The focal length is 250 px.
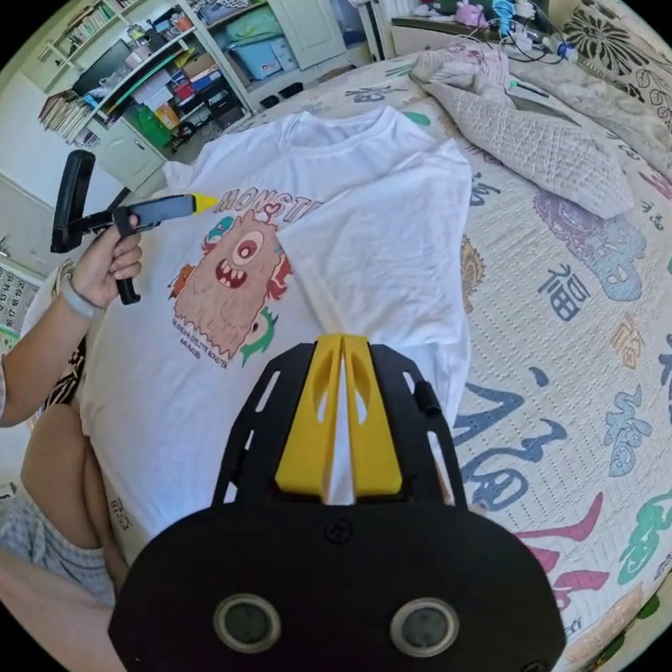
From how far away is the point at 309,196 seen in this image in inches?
10.28

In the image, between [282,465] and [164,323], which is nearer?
[282,465]

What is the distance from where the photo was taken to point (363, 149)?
0.831 feet

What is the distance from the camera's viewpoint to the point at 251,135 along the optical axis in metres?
0.365

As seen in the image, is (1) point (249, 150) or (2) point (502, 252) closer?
(2) point (502, 252)

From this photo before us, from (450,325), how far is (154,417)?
0.329 m

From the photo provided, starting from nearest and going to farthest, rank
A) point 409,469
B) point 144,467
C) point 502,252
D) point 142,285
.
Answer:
point 409,469
point 502,252
point 144,467
point 142,285

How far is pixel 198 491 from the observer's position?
19.9 cm

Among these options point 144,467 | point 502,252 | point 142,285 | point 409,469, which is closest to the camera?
point 409,469

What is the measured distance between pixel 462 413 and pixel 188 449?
0.261m

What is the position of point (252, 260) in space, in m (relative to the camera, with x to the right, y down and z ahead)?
(-0.093, -0.083, 0.255)

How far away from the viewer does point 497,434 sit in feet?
0.493

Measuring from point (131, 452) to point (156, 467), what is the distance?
0.069 meters

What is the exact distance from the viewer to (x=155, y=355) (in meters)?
0.260

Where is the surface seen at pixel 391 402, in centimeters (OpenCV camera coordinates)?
(1.9, 2.2, 8.0)

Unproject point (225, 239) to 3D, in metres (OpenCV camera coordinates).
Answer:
(-0.138, -0.121, 0.278)

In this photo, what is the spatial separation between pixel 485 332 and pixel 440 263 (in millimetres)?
67

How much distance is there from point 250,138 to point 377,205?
1.124 feet

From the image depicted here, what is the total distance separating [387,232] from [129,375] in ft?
1.222

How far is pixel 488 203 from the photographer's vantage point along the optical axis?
0.201 meters

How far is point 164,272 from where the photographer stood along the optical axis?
0.300m

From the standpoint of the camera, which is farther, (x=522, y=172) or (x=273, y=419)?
(x=522, y=172)

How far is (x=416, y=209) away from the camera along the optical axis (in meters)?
0.207
